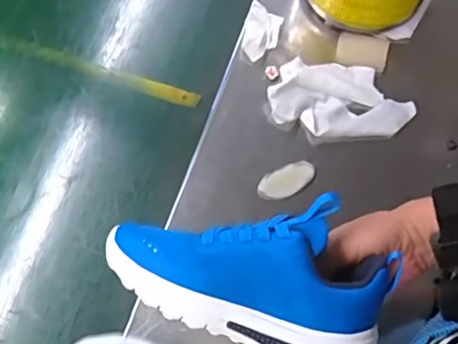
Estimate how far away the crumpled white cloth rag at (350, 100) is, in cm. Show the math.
Edges: (266, 95), (416, 112)
Real size ≈ 15.7 cm
Apparent size = sqrt((416 - 266)^2 + (112 - 95)^2) = 151 px
Focal length ≈ 580 px
Distance from the camera = focal length * real size / apparent size = 580 * 15.7 / 151 = 60.3 cm
